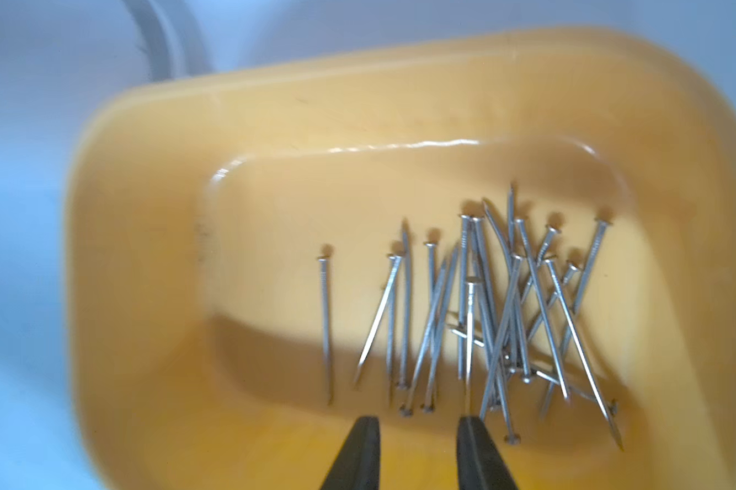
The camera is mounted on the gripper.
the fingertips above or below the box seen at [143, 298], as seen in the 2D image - below
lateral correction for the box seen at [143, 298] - left
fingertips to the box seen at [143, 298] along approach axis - 8.3 centimetres
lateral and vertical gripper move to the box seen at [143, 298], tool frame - 13.4 centimetres to the left; 2.3 centimetres down
